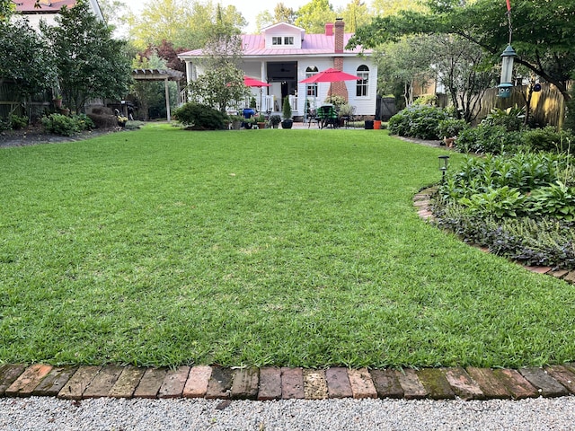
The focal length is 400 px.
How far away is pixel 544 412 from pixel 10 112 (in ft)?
41.8

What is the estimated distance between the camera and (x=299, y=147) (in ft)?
30.1

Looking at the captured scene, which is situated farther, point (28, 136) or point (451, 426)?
point (28, 136)

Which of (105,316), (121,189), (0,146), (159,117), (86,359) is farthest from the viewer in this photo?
(159,117)

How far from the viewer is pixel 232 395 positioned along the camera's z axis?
169 cm

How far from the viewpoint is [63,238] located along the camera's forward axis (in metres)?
3.32

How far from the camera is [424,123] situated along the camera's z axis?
11.3 m

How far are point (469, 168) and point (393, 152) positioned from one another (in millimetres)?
3756

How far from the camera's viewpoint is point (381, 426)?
1.55 metres

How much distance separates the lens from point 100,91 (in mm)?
13531

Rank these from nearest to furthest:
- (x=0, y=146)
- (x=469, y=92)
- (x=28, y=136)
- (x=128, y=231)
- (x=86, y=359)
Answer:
(x=86, y=359)
(x=128, y=231)
(x=0, y=146)
(x=28, y=136)
(x=469, y=92)

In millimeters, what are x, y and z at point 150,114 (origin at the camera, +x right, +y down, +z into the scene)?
(-7787, -5744, 22891)

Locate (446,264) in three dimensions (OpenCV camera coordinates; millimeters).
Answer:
(1151, 354, 2908)

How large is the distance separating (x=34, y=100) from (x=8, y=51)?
2294 millimetres

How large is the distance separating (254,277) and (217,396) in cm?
106

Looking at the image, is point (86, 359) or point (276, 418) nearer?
point (276, 418)

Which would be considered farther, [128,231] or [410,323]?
[128,231]

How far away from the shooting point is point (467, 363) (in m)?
1.88

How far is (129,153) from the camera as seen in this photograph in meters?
8.00

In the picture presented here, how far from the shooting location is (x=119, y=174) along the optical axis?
19.2 ft

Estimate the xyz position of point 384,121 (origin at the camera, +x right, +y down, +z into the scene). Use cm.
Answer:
(541, -521, 2236)

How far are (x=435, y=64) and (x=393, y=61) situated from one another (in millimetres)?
6627

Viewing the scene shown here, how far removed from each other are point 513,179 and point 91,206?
14.6 ft
